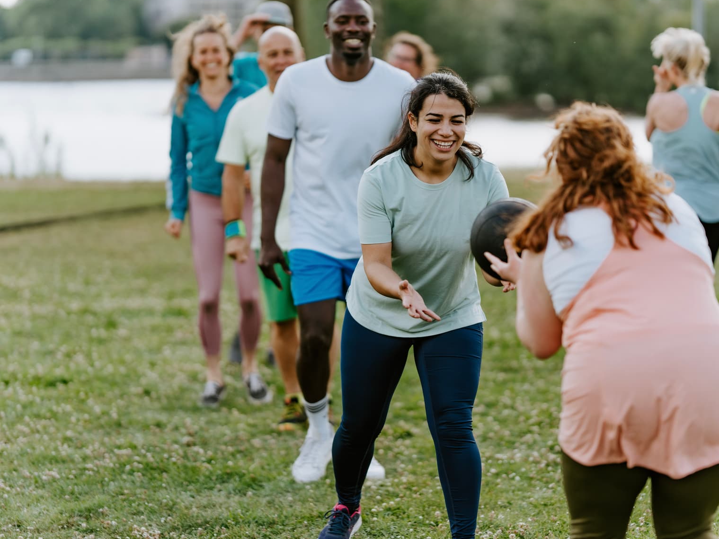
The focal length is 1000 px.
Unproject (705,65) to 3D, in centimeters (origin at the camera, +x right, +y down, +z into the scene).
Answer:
(240, -142, 688)

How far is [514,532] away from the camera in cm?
456

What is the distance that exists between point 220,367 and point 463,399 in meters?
4.10

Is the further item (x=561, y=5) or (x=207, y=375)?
(x=561, y=5)

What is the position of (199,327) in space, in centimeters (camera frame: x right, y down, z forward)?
(-112, 41, 705)

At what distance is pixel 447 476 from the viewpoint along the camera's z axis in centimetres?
400

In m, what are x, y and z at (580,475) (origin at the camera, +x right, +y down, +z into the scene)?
(0.66, 0.61, 2.95)

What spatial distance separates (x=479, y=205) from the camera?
12.9 ft

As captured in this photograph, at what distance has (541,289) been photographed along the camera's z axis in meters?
2.97

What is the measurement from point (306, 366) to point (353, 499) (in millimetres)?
999

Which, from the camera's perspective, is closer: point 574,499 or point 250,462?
point 574,499

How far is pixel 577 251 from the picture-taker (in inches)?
113

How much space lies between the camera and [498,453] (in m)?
5.78

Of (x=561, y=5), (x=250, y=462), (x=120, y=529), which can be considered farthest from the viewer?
(x=561, y=5)

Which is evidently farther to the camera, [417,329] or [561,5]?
[561,5]

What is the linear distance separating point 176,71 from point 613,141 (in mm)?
4483

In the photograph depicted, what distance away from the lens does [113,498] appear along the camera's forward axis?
5175 mm

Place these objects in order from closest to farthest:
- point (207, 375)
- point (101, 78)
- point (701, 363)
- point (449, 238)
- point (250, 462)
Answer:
1. point (701, 363)
2. point (449, 238)
3. point (250, 462)
4. point (207, 375)
5. point (101, 78)

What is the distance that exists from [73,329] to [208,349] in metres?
2.62

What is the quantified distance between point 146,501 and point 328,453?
3.38 ft

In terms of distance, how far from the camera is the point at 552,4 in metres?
63.0

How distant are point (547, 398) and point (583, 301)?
13.6ft

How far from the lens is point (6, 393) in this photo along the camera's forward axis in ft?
23.1
